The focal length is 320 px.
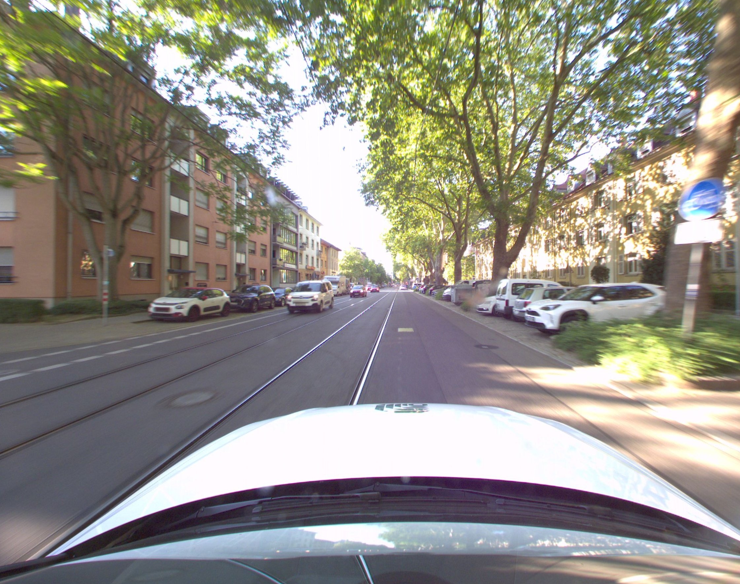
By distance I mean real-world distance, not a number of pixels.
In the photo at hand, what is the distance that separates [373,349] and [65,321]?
13117mm

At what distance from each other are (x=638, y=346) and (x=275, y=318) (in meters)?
13.4

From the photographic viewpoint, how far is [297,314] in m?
16.8

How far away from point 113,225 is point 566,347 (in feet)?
61.6

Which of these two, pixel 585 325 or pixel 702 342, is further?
pixel 585 325

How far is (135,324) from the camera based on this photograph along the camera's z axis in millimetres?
13485

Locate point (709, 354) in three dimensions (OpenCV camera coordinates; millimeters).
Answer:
(5212, 955, 4491)

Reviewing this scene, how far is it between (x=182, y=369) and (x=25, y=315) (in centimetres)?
1142

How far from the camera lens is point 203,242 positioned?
90.4 ft

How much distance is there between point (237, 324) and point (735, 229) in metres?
24.7

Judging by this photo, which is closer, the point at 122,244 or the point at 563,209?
the point at 122,244

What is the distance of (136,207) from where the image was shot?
17192 millimetres

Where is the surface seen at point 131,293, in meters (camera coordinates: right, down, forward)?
(-13.80, 0.05, 20.09)

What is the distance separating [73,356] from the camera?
7700mm

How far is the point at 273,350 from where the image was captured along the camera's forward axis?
775 cm

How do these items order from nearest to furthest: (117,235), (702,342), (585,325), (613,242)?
(702,342) → (585,325) → (117,235) → (613,242)

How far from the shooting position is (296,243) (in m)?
50.4

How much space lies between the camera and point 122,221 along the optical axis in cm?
1674

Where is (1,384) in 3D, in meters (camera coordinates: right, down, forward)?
(-5.71, 1.41, 5.61)

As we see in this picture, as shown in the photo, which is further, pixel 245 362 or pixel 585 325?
pixel 585 325

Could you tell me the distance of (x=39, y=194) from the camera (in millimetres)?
15898

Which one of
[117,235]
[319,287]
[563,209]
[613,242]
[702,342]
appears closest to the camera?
[702,342]

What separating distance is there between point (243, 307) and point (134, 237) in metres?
8.02
